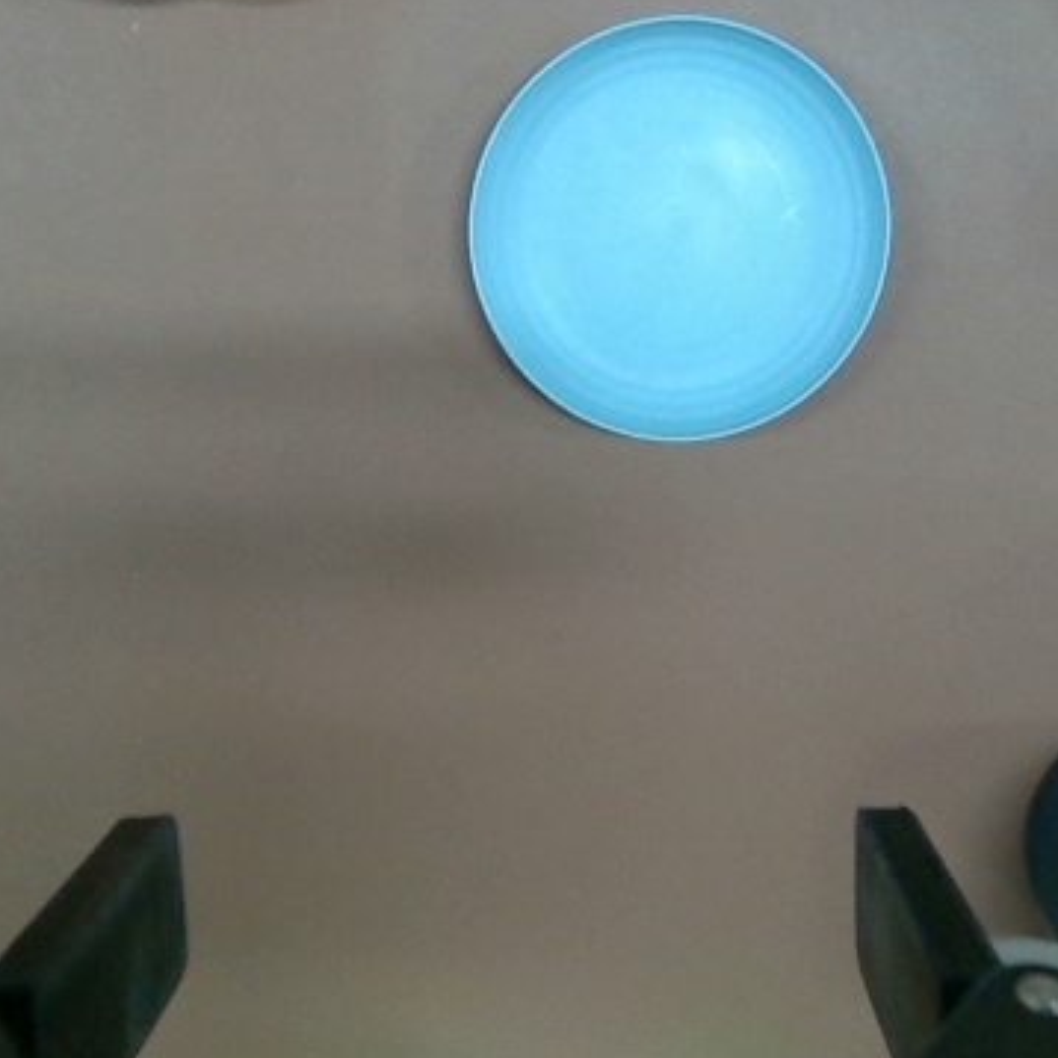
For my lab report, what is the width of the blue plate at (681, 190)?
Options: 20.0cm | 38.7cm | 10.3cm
20.0cm
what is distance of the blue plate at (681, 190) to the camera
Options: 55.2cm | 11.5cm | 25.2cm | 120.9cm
55.2cm
